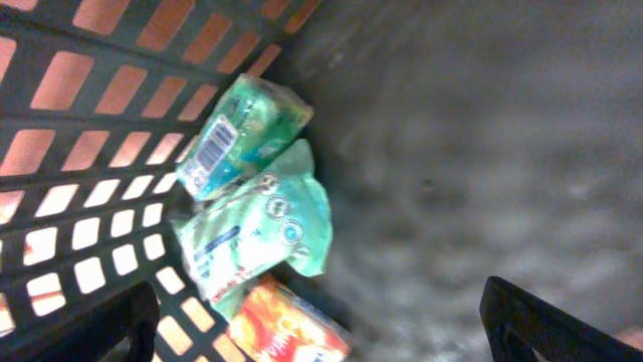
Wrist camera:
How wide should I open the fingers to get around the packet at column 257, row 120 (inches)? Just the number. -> 1.6
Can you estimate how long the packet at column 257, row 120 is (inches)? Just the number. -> 3.2
